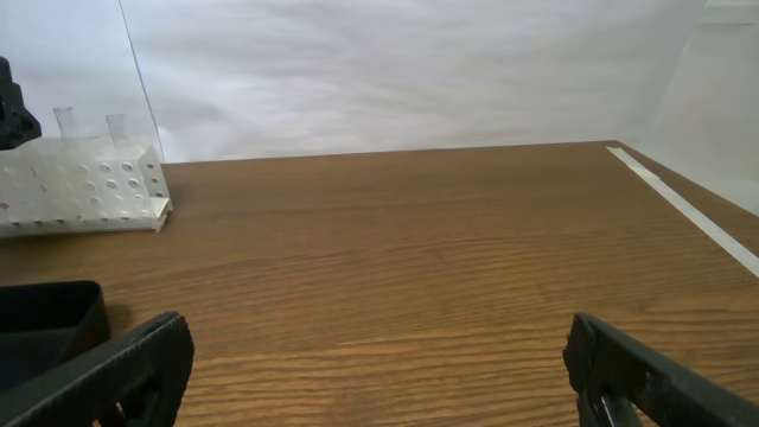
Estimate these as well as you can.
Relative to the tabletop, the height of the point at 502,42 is 169 mm.
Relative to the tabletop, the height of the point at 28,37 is 178 mm.
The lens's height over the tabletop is 253 mm.
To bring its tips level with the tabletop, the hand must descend 176 mm.
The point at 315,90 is 103 mm above the tabletop.
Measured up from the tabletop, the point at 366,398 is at 0 mm.
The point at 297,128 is 44 mm above the tabletop.
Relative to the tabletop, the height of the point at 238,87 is 111 mm.
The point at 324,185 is 0 mm above the tabletop.
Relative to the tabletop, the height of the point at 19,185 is 64 mm.
